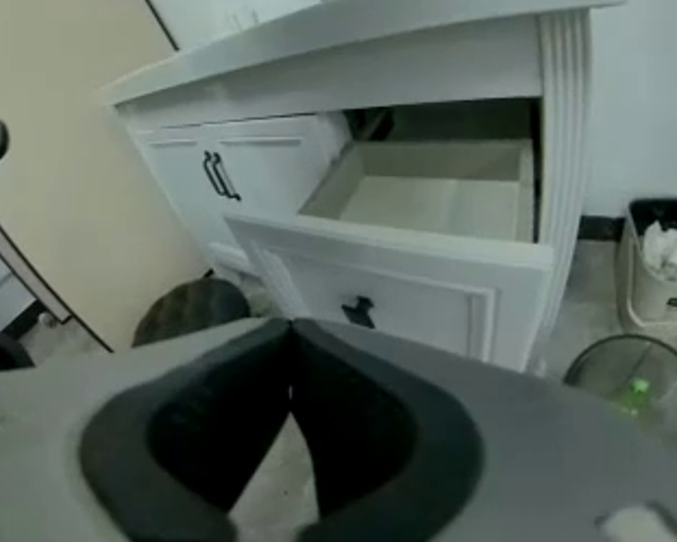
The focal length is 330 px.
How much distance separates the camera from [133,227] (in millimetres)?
1013

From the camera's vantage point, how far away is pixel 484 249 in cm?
20.6

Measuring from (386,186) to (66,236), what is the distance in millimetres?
1013

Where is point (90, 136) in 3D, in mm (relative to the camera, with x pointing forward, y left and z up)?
(842, 829, 398)

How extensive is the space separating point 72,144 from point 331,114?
0.946 meters

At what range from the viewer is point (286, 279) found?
0.364m

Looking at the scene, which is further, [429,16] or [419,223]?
[419,223]

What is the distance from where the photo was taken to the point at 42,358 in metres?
1.218

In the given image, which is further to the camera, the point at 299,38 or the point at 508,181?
the point at 508,181

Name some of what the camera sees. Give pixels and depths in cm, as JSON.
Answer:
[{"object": "drawer", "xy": [432, 203], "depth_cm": 43.7}]

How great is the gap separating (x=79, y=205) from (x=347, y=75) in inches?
39.25

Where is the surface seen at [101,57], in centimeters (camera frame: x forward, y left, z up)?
(79.4, 83.7, 69.5)

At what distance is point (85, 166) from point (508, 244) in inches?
46.25

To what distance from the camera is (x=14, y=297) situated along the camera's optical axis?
1.249 metres

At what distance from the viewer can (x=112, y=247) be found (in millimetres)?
972

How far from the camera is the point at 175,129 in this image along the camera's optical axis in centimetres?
61.4

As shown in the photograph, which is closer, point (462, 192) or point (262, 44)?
point (262, 44)

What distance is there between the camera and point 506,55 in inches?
10.28
